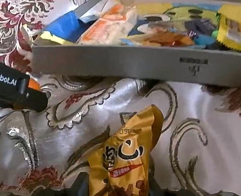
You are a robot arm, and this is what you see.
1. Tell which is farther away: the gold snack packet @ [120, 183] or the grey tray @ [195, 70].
the grey tray
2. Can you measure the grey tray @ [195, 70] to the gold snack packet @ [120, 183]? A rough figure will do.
13 cm
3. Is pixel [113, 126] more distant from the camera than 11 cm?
yes
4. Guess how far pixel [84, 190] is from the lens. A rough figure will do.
11 cm
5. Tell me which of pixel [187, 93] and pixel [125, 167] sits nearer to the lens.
pixel [125, 167]
